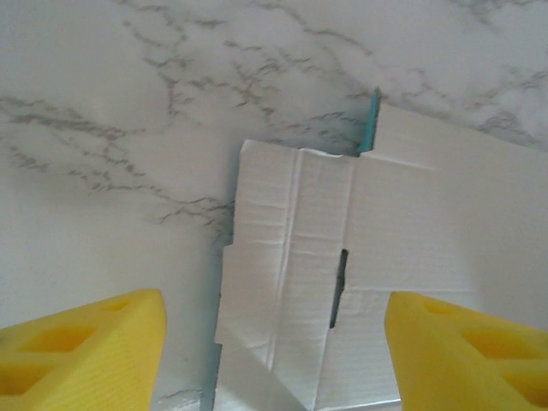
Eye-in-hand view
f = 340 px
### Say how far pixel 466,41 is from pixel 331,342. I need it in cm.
18.2

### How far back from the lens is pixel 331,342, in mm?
168

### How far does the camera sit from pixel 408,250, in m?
0.179

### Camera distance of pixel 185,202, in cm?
13.5

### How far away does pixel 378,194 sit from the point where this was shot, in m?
0.168

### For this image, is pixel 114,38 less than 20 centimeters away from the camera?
Yes.

